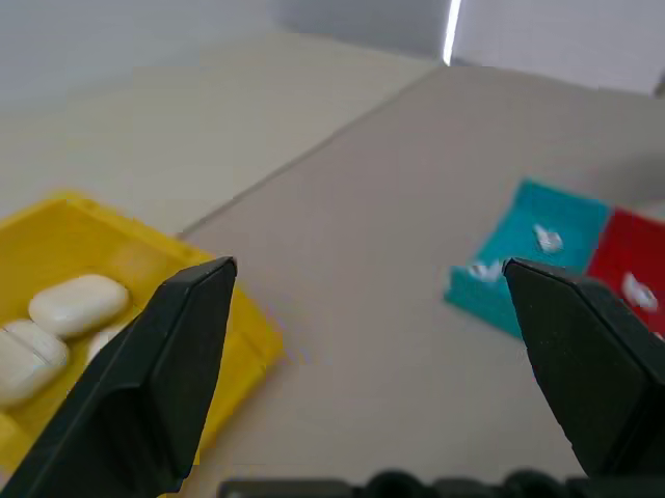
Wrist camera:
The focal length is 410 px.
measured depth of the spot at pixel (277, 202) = 0.374 metres.
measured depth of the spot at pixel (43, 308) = 0.244 metres.
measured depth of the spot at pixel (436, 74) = 0.648 metres.
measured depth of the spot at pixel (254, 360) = 0.213 metres.
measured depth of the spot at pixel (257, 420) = 0.217 metres.
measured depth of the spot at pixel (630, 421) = 0.061 metres.
